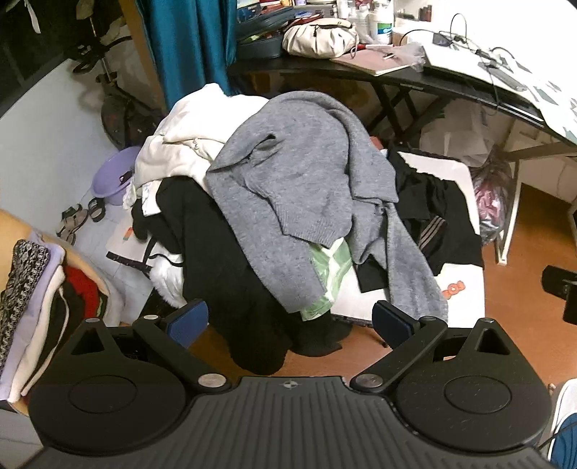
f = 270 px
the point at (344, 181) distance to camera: 47.6 centimeters.
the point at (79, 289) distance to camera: 53.6 centimeters.
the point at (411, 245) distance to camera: 47.8 centimeters.
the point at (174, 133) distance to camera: 45.6 centimeters.
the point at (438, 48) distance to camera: 60.3 centimeters.
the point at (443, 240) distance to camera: 47.4 centimeters.
